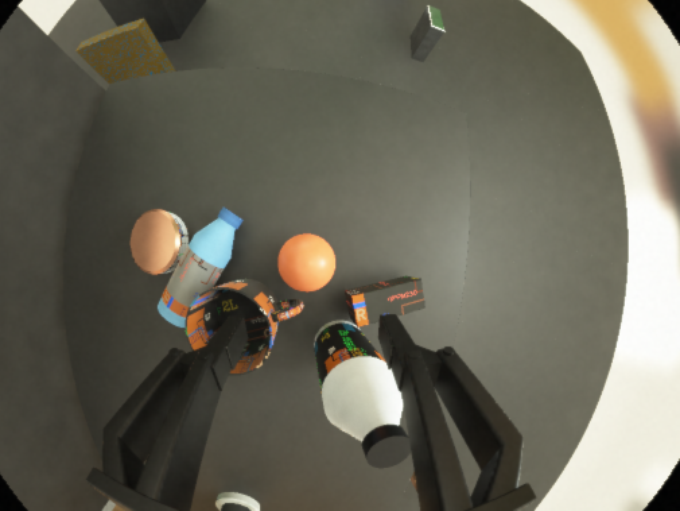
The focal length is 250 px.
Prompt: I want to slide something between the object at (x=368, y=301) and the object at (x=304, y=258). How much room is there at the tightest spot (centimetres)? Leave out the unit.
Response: 2.9

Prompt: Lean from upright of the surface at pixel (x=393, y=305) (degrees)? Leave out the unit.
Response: 90

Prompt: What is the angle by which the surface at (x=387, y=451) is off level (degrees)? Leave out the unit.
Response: 0

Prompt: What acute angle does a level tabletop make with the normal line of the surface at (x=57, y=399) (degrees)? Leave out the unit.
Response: 0

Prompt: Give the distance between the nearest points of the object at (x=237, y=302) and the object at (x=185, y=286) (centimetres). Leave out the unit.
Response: 0.6

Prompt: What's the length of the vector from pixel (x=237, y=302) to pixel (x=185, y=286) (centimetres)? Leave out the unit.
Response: 7.5

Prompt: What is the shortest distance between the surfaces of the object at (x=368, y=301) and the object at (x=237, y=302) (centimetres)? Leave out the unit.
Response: 5.5

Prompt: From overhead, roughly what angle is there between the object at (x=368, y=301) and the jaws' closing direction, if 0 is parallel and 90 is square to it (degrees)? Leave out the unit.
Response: 10

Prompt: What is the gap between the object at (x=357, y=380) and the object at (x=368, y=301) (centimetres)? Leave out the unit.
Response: 0.6

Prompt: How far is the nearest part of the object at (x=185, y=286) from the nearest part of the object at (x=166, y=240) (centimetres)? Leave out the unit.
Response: 0.7

